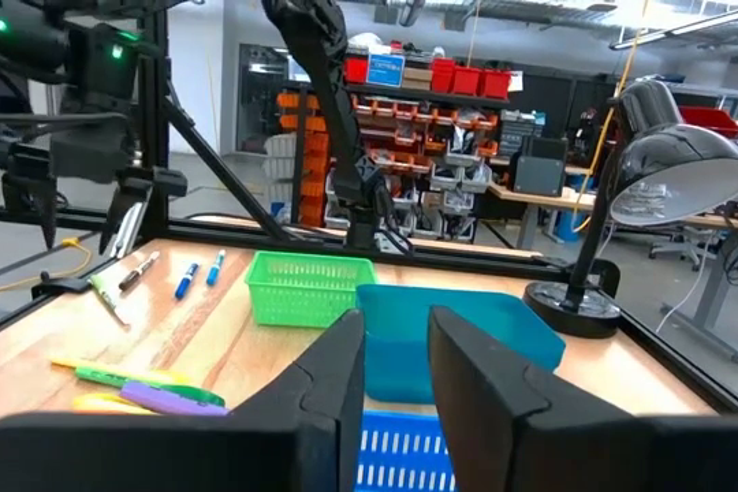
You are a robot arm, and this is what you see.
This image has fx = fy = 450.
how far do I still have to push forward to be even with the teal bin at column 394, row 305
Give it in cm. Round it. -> I'd say 35 centimetres.
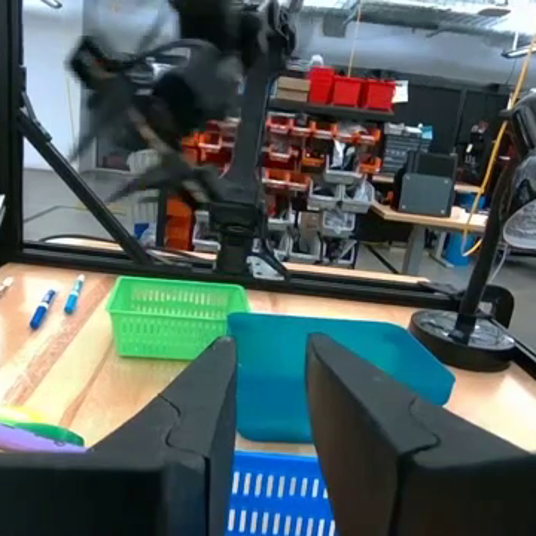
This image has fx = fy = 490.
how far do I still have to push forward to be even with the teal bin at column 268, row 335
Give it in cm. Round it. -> I'd say 35 centimetres.
